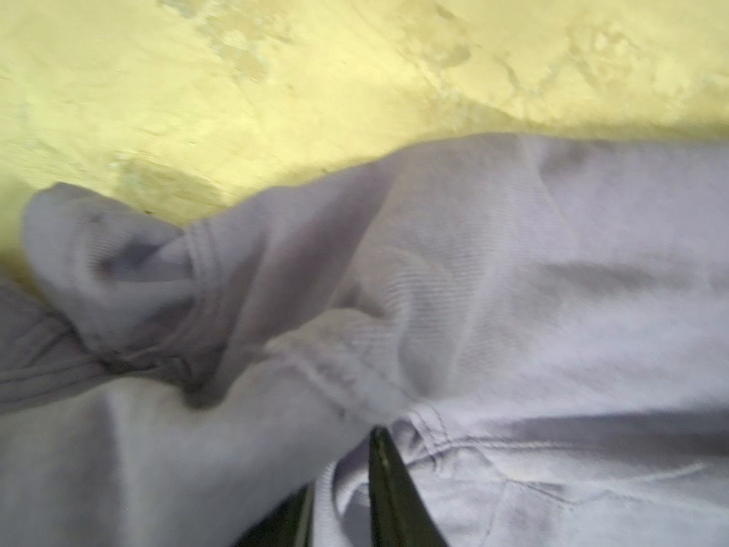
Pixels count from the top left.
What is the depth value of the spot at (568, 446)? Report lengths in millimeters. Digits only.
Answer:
130
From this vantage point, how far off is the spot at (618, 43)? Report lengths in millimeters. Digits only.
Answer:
174
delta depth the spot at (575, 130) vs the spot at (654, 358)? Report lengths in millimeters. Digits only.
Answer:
36
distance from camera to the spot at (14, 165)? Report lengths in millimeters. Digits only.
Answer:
150
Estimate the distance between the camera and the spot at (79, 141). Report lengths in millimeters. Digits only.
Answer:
152
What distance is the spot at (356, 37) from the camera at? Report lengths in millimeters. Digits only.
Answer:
163
